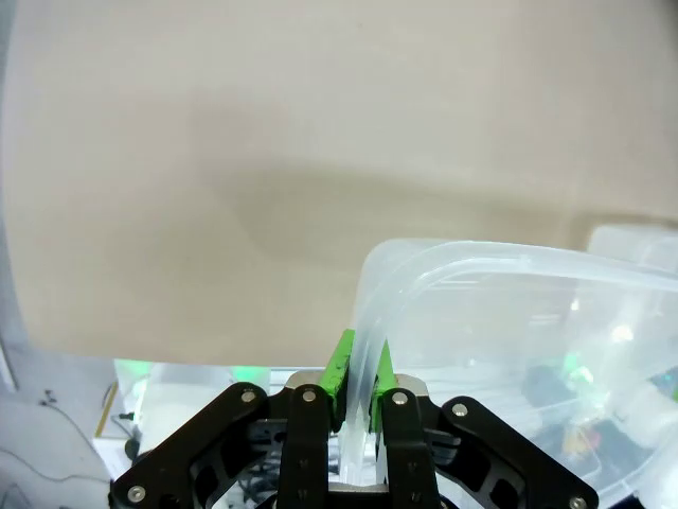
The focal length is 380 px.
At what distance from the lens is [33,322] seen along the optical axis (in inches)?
12.43

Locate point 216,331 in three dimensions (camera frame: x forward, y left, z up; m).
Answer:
(0.361, 0.120, -0.070)

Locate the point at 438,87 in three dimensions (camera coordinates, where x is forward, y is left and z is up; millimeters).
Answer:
(319, -91, 157)

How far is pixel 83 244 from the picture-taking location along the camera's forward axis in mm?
303

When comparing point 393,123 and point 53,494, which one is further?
point 53,494

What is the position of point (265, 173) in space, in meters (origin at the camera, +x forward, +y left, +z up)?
(0.318, 0.062, 0.074)

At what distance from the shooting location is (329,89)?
0.303 metres

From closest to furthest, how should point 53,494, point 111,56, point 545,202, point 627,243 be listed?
point 111,56, point 545,202, point 627,243, point 53,494

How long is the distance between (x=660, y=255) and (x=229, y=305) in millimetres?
633

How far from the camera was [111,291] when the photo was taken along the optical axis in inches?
12.77

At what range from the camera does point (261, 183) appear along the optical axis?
0.320m

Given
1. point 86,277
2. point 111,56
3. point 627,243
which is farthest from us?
point 627,243

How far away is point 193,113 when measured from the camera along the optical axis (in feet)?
0.943

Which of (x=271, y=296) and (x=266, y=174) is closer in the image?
(x=266, y=174)

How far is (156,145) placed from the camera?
0.290 meters

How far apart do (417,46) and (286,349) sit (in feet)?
1.045

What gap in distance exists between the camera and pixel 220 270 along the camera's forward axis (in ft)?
1.116

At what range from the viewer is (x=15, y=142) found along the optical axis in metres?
0.252

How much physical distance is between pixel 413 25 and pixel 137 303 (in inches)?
14.33

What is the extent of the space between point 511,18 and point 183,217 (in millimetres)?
371

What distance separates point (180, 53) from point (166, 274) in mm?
196

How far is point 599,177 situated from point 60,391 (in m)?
1.926

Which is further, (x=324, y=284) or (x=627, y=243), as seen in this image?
(x=627, y=243)
